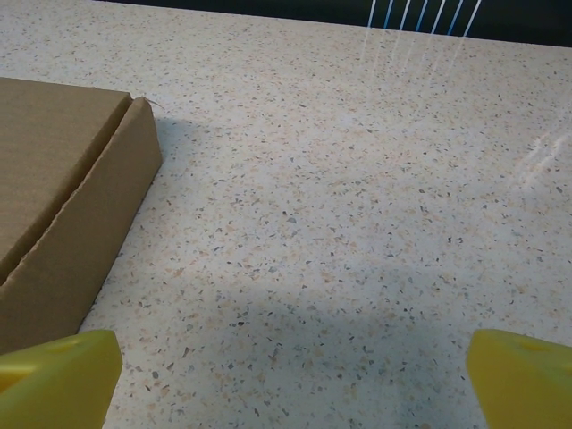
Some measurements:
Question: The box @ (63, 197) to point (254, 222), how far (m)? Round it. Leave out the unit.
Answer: 0.10

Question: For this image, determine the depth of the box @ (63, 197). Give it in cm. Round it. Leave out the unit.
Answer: 15

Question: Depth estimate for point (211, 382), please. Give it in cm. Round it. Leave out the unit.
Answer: 15

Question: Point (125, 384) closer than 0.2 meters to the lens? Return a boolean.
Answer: true

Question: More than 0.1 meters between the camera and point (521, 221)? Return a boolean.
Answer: true

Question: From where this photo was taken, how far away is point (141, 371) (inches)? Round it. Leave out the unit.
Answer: 6

